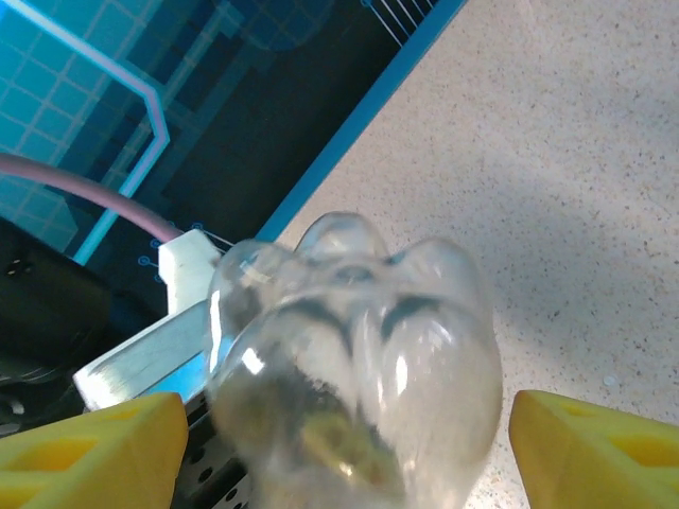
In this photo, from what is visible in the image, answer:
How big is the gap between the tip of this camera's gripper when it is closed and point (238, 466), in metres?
0.111

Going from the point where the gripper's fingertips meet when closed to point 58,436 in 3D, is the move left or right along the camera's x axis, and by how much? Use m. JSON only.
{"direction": "left", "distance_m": 0.050}

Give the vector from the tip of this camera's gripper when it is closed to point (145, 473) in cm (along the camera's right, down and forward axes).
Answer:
(-3.7, 0.5, -1.7)

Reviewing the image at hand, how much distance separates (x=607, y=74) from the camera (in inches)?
15.88

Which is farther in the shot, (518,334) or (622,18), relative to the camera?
(622,18)

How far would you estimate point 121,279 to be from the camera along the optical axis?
2.159 ft

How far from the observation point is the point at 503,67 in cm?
49.3

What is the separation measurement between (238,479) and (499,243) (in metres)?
0.326

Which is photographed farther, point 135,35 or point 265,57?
point 265,57

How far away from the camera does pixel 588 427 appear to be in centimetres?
7.0

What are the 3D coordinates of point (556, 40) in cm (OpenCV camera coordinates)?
(24.0, -24.3, 45.7)

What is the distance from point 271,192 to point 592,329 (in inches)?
20.29

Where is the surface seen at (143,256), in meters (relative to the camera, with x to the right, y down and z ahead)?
(-0.312, -0.004, 0.654)

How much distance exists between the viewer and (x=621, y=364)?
12.09 inches

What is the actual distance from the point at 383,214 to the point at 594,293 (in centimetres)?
26.0

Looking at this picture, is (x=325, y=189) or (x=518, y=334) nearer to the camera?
(x=518, y=334)

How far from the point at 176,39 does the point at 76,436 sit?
566 mm

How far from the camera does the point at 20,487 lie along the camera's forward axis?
5.7cm

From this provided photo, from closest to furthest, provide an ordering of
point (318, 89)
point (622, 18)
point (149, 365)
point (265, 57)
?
point (149, 365), point (622, 18), point (265, 57), point (318, 89)

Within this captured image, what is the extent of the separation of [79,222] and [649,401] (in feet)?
2.215

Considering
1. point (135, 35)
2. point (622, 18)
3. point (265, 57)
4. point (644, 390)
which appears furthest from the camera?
point (265, 57)

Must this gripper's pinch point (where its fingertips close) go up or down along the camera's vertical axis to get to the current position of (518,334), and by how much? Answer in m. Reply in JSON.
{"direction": "down", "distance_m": 0.032}

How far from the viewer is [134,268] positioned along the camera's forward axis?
0.658 metres

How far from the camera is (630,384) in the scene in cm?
29.9

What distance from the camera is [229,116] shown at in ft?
1.962

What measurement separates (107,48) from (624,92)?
22.19 inches

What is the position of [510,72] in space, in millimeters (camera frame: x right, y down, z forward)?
(199, -218, 482)
